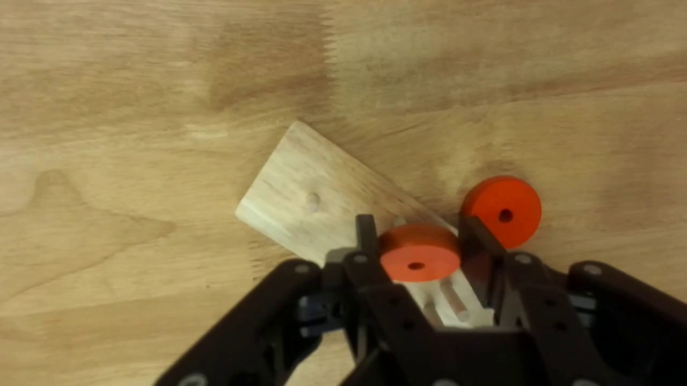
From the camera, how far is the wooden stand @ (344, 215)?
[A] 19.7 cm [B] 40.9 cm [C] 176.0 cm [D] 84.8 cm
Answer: A
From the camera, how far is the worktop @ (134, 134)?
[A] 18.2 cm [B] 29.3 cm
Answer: A
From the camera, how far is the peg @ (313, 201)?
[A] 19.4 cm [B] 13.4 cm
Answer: A
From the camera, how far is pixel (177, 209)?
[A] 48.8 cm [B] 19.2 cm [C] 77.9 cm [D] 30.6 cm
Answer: B
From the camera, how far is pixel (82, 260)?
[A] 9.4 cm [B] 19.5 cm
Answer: B
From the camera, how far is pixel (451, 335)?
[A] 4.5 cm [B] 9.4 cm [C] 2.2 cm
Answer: B
